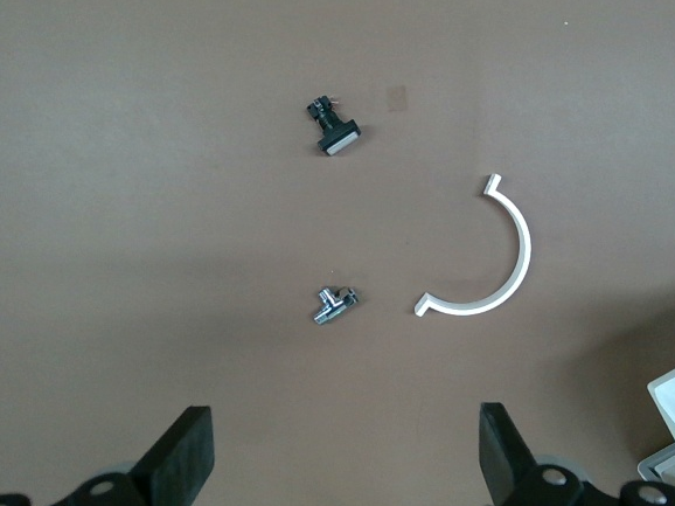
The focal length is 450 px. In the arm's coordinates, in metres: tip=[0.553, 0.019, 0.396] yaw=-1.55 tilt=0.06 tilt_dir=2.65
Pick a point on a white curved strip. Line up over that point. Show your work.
White curved strip: pixel (460, 309)
Going straight down, the gripper lands at: (379, 247)
Gap right in the picture ≈ 0.098 m
Gap up in the picture ≈ -0.076 m
Picture right, in the arm's axes = (cos(yaw), sin(yaw)) = (cos(-1.55), sin(-1.55)) = (0.021, -1.000)
Picture up, in the arm's axes = (-sin(yaw), cos(yaw)) = (1.000, 0.021)
Move = gap right · picture right + gap up · picture up = 0.098 · (0.021, -1.000) + (-0.076) · (1.000, 0.021) = (-0.074, -0.100) m
New position = tip + move = (0.553, 0.019) + (-0.074, -0.100) = (0.479, -0.081) m
Distance to move = √((-0.074)² + (-0.100)²) = 0.124 m
Lined up before moving (within 0.02 m)? 0.124 ≥ 0.02, so no
